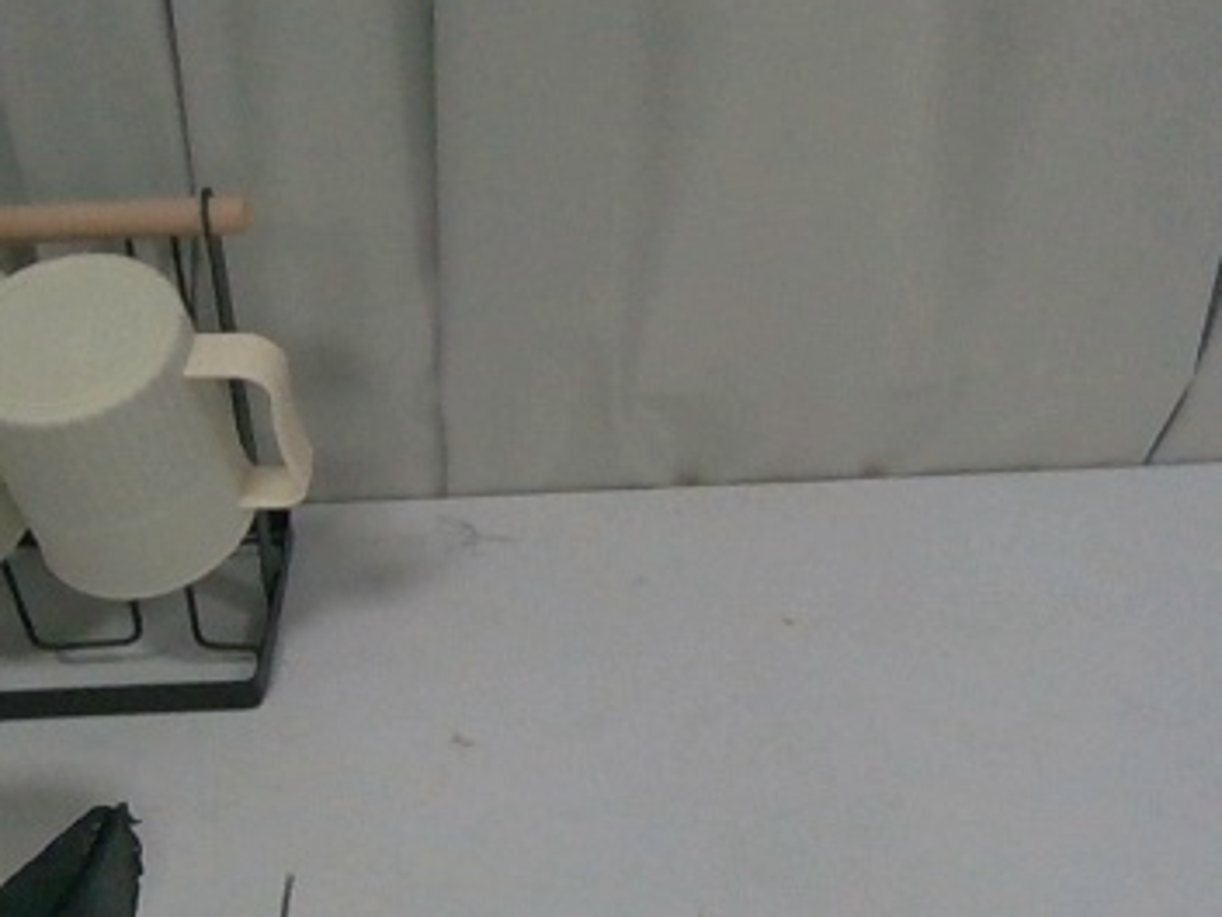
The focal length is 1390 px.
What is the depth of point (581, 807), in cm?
47.6
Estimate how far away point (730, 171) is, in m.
0.550
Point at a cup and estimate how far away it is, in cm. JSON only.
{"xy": [88, 383], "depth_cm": 42.5}
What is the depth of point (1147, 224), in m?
0.570
